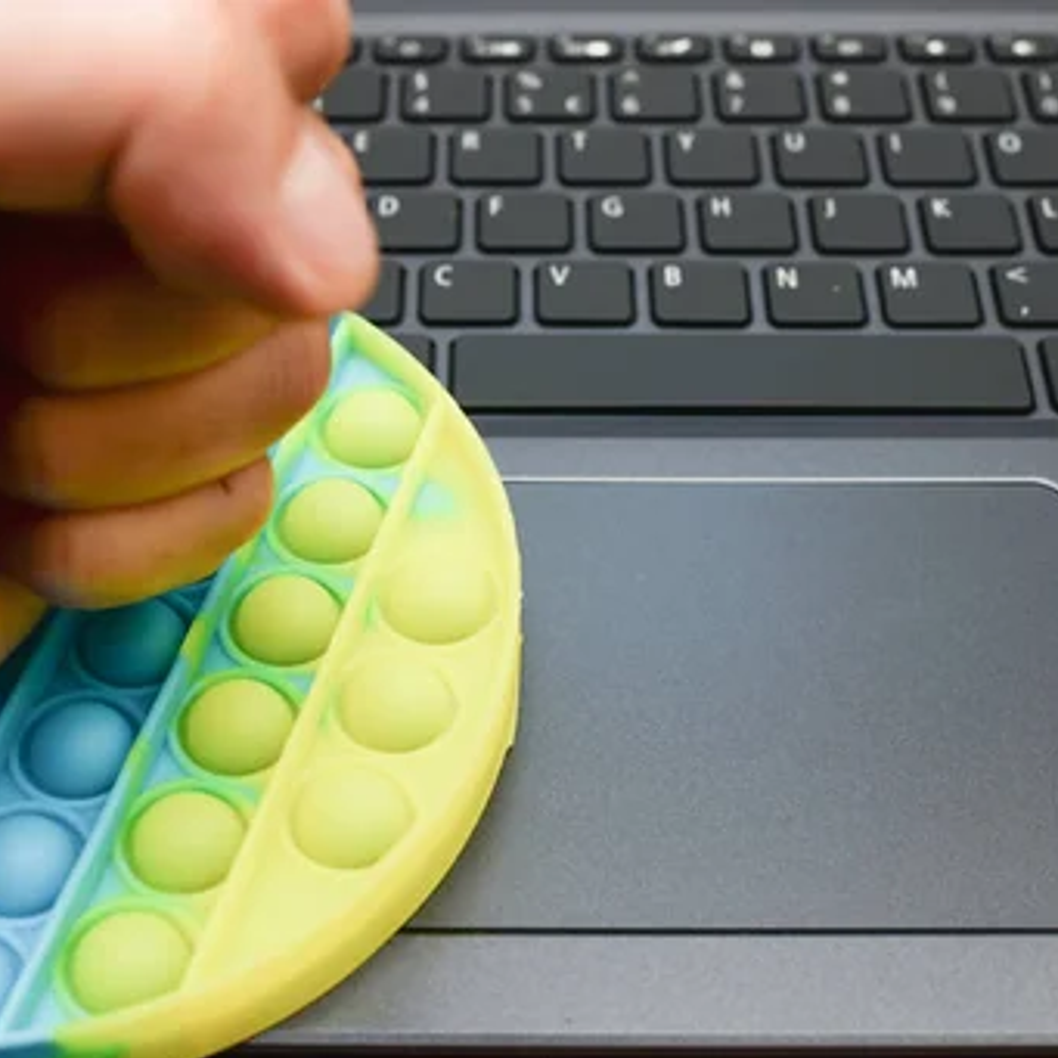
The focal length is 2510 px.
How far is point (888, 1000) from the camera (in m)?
0.34
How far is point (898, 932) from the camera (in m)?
0.35
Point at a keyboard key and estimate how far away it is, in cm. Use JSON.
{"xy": [743, 370], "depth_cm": 41.1}
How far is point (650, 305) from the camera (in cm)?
42.0
